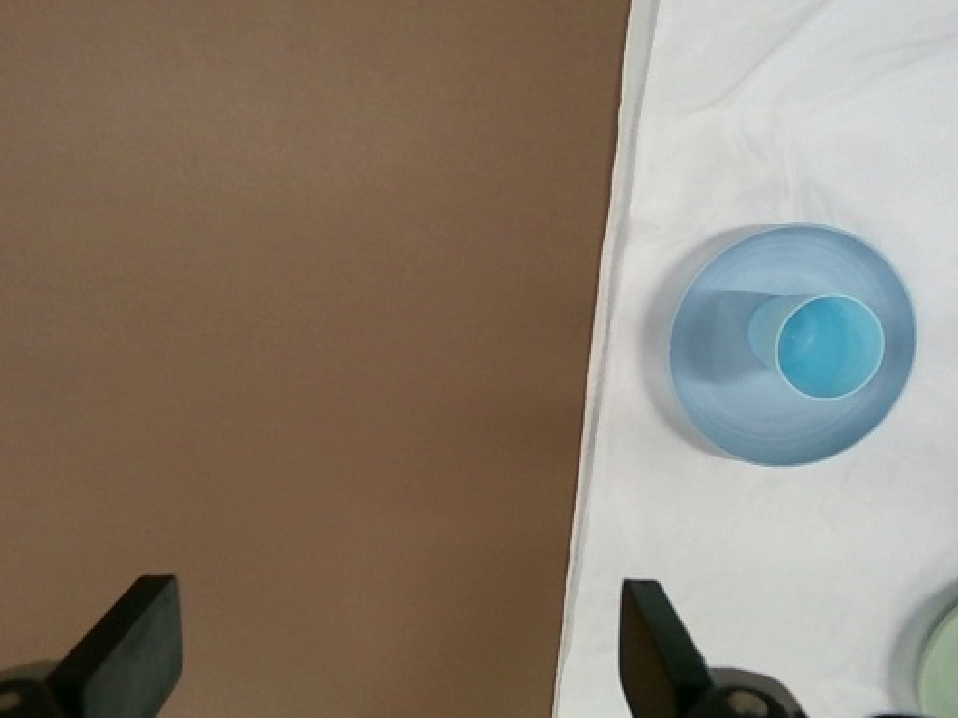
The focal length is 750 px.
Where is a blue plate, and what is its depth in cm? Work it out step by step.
Pixel: (738, 404)
Edge pixels: (671, 344), (914, 344)
Size in pixels = 914 - 671 = 243 px
True size ≈ 19.6 cm
Depth = focal length * true size / size in pixels = 750 * 19.6 / 243 = 60.5 cm
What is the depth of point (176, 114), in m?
0.596
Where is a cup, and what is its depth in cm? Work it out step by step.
Pixel: (823, 340)
Edge pixels: (816, 296), (816, 398)
Size in pixels = 398 - 296 = 102 px
True size ≈ 7.8 cm
Depth = focal length * true size / size in pixels = 750 * 7.8 / 102 = 57.4 cm
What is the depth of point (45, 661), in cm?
67.4
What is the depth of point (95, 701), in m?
0.116
